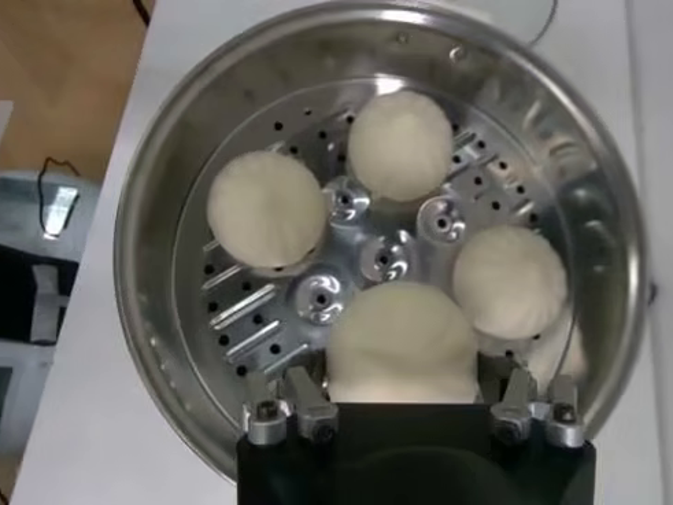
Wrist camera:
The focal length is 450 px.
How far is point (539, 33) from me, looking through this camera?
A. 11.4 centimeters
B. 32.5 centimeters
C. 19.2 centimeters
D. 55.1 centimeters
D.
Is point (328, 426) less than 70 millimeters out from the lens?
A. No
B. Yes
A.
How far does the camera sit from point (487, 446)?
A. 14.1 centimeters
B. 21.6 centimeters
A.
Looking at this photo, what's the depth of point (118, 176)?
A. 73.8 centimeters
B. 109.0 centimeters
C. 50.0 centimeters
C.
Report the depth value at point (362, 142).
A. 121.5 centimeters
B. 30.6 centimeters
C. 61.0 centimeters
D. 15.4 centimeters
B.
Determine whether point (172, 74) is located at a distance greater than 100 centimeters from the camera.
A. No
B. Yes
A.
